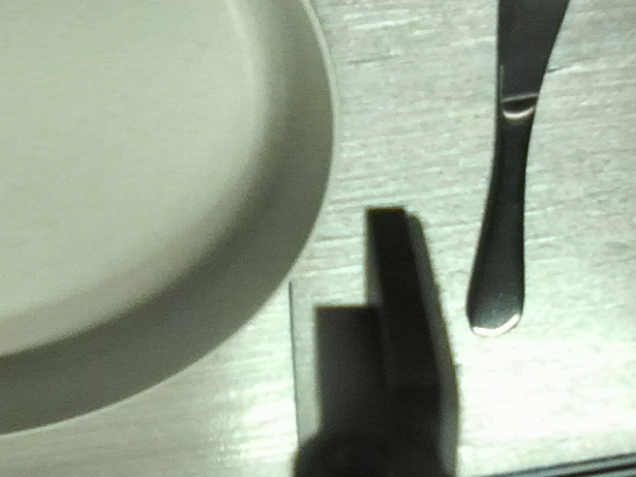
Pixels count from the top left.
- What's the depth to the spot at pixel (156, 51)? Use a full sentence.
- The z-distance from the camera to the spot at pixel (156, 51) is 0.306m.
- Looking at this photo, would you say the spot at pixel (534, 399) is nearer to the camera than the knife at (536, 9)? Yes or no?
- no
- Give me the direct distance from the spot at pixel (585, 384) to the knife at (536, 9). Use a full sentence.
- Measured point to point, the spot at pixel (585, 384) and the knife at (536, 9) are 0.211m apart.
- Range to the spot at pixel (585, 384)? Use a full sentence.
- In this image, the depth of the spot at pixel (585, 384) is roughly 0.480m.
